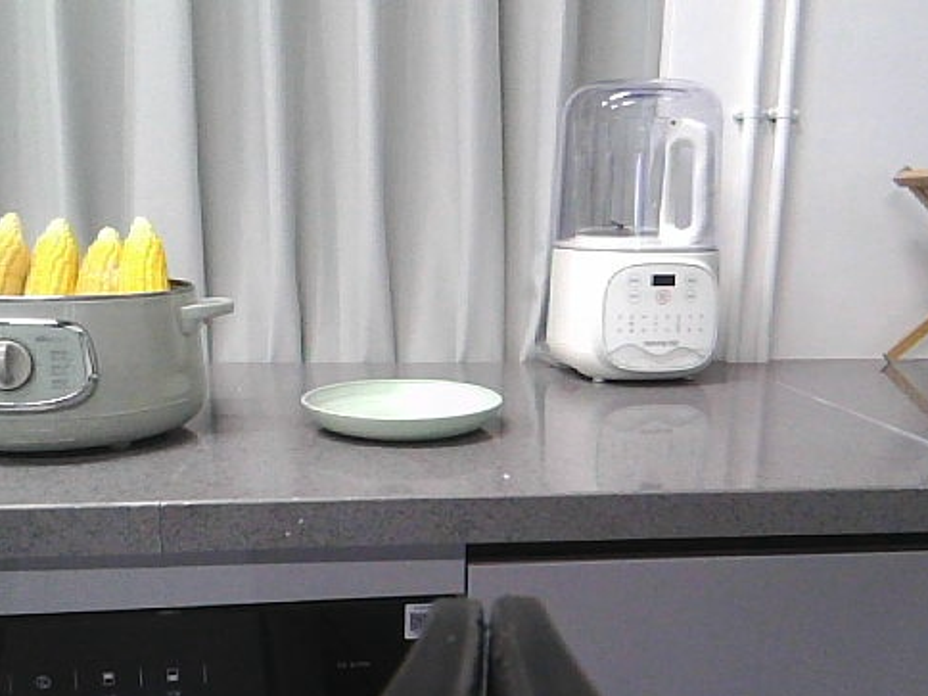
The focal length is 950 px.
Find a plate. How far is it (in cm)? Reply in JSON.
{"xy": [401, 403], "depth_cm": 99.0}
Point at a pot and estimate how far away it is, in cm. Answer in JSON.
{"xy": [91, 369], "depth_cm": 78.5}
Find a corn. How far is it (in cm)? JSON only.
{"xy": [0, 259], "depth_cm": 90.0}
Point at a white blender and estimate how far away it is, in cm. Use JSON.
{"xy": [631, 315], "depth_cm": 116.8}
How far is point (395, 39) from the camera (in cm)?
125.2
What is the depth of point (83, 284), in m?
0.923
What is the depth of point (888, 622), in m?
0.787
